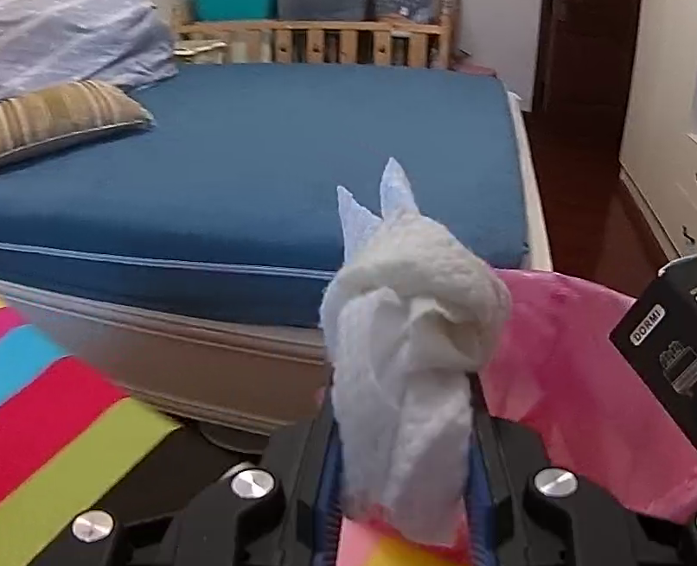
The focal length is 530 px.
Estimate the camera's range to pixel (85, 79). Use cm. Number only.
154.2
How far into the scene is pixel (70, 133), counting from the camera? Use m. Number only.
1.110
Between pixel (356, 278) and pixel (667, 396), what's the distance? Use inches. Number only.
5.1
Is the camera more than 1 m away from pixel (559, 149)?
yes
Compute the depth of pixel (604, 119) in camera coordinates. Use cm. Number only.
327.3
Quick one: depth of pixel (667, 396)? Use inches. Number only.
6.5
